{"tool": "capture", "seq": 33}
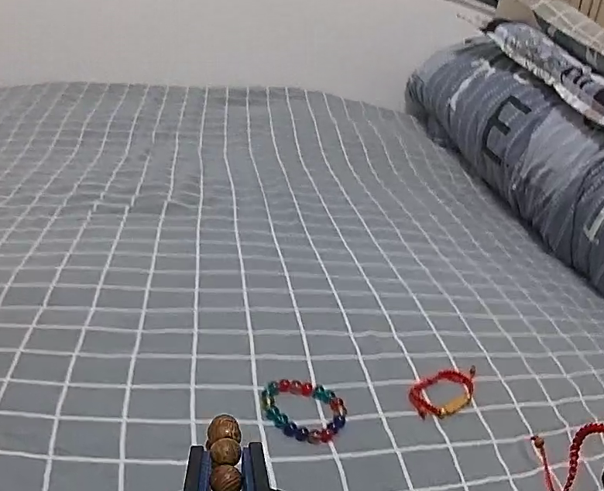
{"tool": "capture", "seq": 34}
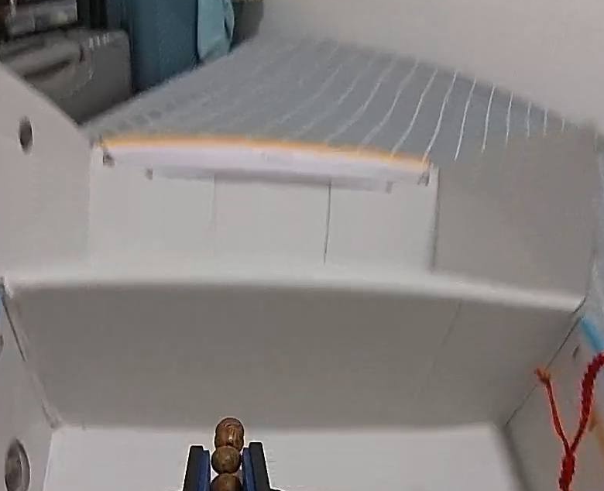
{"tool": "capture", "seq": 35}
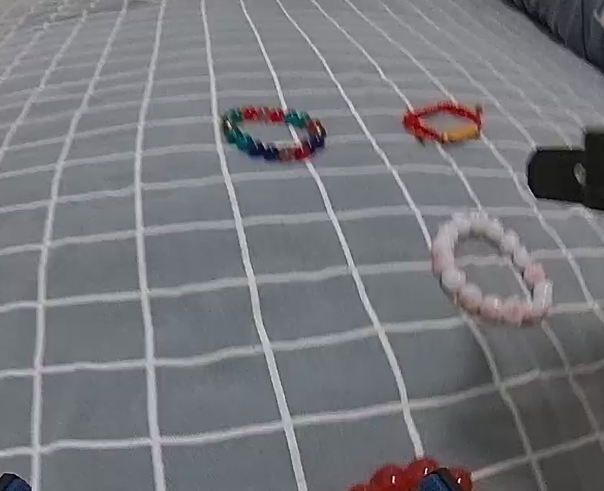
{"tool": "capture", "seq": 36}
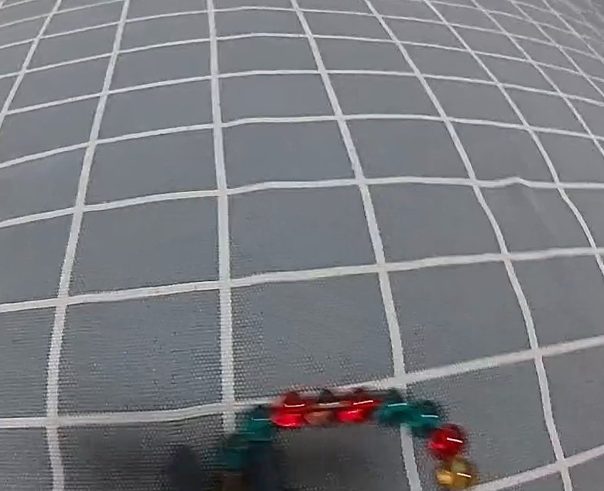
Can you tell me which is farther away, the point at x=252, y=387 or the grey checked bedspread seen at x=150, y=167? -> the grey checked bedspread seen at x=150, y=167
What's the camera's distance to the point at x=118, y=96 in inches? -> about 7.6 inches
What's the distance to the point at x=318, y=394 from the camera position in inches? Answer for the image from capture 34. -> about 10.6 inches
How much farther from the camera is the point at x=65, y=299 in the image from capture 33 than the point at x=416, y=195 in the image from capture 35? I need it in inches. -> 5.6 inches
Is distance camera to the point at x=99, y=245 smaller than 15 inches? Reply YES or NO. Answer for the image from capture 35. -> YES
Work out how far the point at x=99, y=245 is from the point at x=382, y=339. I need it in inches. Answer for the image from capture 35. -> about 5.5 inches
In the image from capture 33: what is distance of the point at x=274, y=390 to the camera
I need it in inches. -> about 14.0 inches
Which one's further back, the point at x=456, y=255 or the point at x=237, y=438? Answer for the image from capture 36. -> the point at x=456, y=255
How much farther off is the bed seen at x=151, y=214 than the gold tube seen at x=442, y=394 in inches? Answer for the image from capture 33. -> about 8.9 inches
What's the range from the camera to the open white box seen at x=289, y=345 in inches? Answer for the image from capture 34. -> about 9.6 inches
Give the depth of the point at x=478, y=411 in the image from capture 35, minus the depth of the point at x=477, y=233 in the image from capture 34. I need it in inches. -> -8.7 inches
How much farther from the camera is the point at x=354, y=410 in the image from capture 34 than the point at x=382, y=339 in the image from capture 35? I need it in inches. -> 3.3 inches
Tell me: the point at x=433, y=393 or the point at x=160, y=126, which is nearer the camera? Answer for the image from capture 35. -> the point at x=433, y=393
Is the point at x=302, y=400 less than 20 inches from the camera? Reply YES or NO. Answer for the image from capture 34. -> YES
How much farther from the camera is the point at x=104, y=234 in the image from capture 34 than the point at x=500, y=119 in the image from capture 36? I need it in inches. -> 7.9 inches
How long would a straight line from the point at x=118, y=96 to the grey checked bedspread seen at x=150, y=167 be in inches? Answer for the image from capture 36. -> about 2.1 inches
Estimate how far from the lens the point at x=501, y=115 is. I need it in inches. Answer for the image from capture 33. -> about 35.7 inches
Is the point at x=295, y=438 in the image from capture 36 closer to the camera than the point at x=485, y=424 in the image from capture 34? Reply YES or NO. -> YES
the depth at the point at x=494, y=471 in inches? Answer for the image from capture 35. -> about 6.4 inches
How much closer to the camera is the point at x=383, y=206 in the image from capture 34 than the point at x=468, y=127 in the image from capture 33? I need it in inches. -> 21.2 inches
